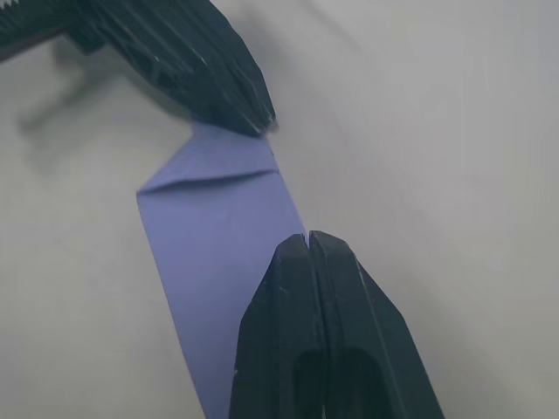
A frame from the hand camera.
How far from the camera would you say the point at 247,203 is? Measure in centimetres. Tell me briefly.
From where the picture was taken, the point at 247,203 is about 11.8 cm away.
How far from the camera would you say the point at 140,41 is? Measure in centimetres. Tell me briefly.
From where the picture was taken, the point at 140,41 is about 11.3 cm away.
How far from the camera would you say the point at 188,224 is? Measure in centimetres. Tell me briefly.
From where the picture was taken, the point at 188,224 is about 11.5 cm away.
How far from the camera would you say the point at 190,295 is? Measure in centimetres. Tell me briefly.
From where the picture was taken, the point at 190,295 is about 10.6 cm away.
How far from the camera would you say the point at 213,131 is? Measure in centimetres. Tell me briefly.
From where the picture was taken, the point at 213,131 is about 13.7 cm away.
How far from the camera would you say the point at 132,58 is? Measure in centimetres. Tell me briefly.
From where the picture was taken, the point at 132,58 is about 11.8 cm away.
